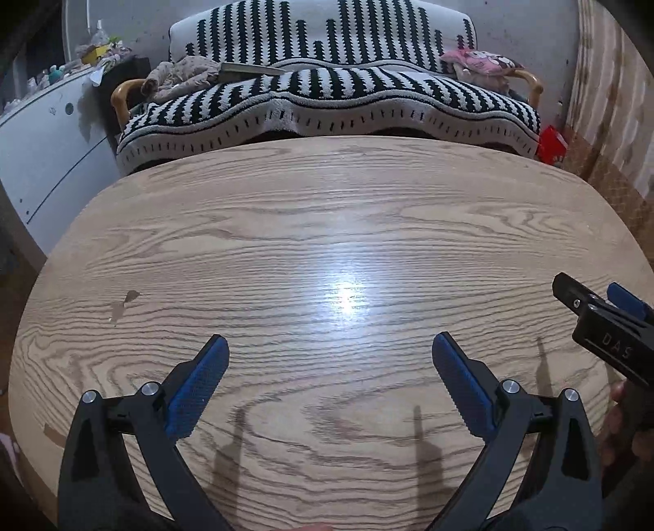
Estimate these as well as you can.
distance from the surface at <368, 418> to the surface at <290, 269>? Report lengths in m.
around 0.12 m
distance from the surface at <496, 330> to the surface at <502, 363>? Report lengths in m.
around 0.03 m
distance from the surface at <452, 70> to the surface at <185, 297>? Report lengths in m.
around 1.41 m
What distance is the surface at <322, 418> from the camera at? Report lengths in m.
around 0.12 m
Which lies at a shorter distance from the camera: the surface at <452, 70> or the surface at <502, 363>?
the surface at <502, 363>
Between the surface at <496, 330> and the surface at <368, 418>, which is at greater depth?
the surface at <496, 330>
